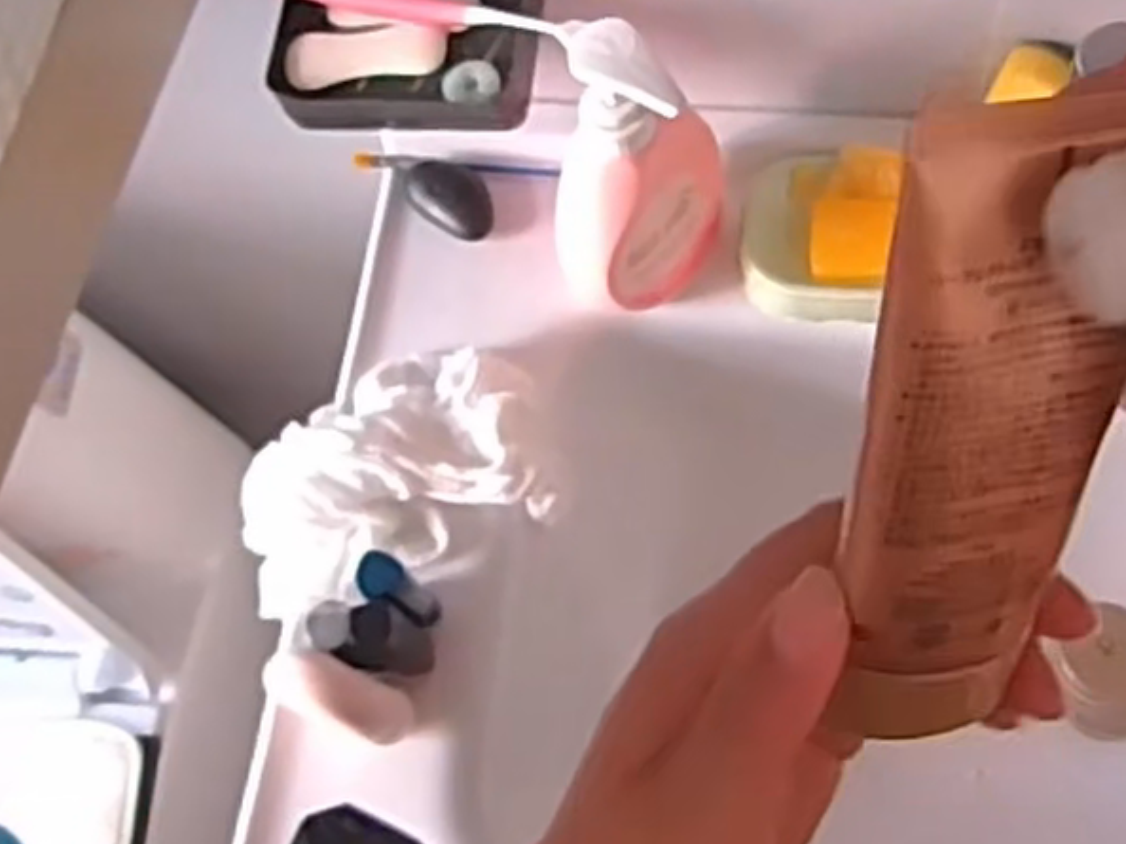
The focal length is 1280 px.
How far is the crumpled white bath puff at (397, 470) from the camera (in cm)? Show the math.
Endpoints: (242, 537), (545, 426)
Actual size: about 17.4 cm
Size in the image = sqrt((545 - 242)^2 + (537 - 426)^2) = 323 px
Depth = focal length * actual size / size in the image = 1280 * 17.4 / 323 = 69.0 cm
